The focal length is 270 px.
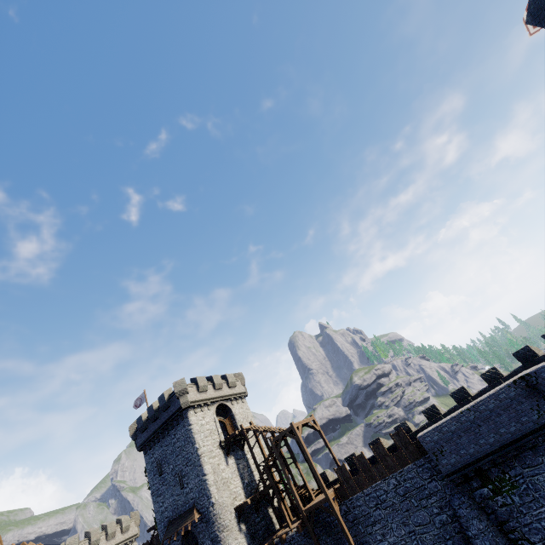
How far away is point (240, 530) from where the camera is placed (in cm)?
2494

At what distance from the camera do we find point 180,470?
29188 mm

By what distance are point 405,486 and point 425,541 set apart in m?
3.14

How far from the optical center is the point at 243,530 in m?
25.2

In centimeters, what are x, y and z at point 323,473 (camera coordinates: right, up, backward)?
(513, -2031, -2759)

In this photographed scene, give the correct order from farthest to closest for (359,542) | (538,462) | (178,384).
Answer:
(178,384) → (359,542) → (538,462)

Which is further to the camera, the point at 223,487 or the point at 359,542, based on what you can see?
the point at 223,487

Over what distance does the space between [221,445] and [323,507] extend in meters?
12.4

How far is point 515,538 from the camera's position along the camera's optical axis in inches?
653

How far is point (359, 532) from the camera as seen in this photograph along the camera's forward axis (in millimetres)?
21406

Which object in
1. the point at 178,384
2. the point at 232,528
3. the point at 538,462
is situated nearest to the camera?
the point at 538,462

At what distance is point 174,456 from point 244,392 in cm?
1118

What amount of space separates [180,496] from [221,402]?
383 inches

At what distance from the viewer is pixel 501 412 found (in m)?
17.8

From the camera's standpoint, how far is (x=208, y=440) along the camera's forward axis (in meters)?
29.7

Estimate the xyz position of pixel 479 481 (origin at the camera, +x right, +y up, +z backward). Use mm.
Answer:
(13605, -13773, -17953)

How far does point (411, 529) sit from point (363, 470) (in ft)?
14.3

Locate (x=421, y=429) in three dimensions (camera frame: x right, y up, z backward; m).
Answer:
(12.81, -13.47, -23.36)

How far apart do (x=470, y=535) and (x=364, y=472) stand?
7.01 meters

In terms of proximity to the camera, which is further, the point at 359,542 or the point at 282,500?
the point at 282,500

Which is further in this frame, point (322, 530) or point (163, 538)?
point (163, 538)

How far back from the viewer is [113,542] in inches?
1569

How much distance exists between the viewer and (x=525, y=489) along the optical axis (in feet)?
55.1
